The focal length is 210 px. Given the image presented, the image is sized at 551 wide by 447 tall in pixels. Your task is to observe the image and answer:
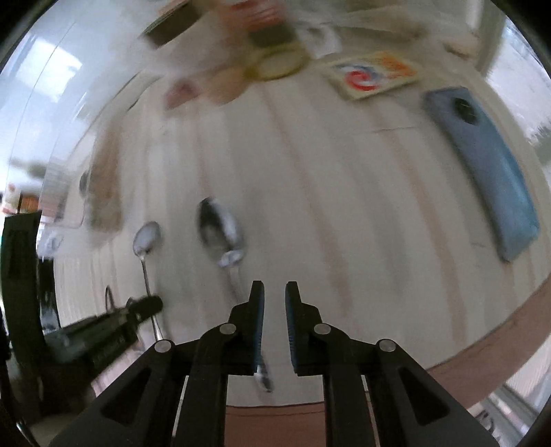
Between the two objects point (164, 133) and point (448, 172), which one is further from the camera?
point (164, 133)

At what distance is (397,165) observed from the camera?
0.122 m

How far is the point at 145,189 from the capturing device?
0.202 meters

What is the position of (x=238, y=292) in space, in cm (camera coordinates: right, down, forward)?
(-2.6, 4.2, 14.8)

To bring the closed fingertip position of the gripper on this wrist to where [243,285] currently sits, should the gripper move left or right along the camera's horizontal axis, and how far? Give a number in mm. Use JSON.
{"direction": "left", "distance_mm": 23}

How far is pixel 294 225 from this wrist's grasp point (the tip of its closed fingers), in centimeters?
4.5

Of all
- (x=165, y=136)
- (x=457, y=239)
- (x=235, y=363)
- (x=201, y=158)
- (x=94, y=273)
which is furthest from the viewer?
(x=94, y=273)

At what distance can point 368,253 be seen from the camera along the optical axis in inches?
4.85

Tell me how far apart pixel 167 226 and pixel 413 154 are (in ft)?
0.699

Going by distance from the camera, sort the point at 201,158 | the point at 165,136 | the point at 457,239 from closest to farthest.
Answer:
the point at 457,239
the point at 201,158
the point at 165,136

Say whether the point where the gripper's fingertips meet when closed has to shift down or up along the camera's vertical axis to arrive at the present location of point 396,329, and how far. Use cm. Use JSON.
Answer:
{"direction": "down", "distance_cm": 2.5}

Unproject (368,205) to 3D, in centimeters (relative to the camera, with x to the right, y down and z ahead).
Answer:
(6.1, -1.9, 12.7)

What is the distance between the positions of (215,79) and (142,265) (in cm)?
20.1

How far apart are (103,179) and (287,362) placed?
35.6 cm

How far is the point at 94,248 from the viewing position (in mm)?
239

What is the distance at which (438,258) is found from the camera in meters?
0.106

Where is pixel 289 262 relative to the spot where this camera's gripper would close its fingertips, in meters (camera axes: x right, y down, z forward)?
(0.009, -0.018, 0.010)

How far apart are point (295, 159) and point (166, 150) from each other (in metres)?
0.148

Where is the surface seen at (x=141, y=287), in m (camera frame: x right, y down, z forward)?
(-0.139, 0.056, 0.186)

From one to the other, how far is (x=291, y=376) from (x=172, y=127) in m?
0.270

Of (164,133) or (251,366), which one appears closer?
(251,366)

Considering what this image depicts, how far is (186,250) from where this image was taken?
169 millimetres

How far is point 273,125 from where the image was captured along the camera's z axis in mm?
158

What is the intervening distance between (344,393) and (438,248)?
112 mm

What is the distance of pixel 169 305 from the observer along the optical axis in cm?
16.9

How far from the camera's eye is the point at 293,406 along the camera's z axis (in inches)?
4.77

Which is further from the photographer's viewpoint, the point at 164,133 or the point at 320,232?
the point at 164,133
